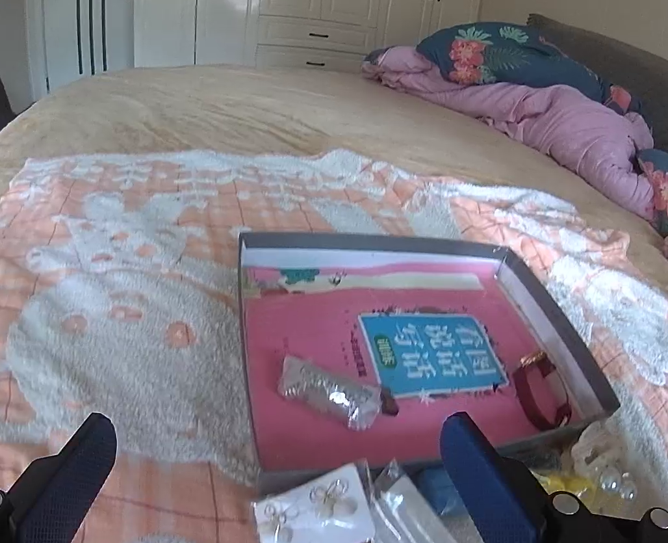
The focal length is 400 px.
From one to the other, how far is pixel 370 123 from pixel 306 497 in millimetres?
906

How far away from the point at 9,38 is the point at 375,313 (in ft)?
10.548

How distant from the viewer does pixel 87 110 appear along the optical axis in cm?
78.2

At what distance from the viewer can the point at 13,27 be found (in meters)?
1.805

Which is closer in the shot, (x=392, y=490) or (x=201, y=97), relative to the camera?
(x=392, y=490)

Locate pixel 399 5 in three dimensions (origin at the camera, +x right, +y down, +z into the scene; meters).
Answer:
(0.524, -1.851, 2.326)

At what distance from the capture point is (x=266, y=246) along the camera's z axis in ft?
1.198

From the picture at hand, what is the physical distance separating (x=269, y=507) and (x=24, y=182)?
544 millimetres

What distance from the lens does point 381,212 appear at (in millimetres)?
521

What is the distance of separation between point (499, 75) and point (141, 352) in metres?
1.396

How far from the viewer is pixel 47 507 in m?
0.055

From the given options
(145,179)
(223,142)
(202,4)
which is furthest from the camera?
(202,4)

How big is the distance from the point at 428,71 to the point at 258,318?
4.647ft

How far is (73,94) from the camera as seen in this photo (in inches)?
36.85

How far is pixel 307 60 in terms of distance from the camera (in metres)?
2.441

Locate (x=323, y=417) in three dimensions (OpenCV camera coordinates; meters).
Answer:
(-0.006, 0.097, 0.256)

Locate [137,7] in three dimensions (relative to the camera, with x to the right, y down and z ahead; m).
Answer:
(-1.133, -1.701, 1.885)

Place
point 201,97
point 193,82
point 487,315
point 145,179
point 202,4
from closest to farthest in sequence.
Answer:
1. point 487,315
2. point 145,179
3. point 201,97
4. point 193,82
5. point 202,4

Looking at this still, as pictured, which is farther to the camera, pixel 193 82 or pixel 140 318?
pixel 193 82

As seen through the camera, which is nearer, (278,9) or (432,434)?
(432,434)

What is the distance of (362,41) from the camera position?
243.8cm

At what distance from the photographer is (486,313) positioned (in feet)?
1.269

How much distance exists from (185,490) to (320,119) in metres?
0.841
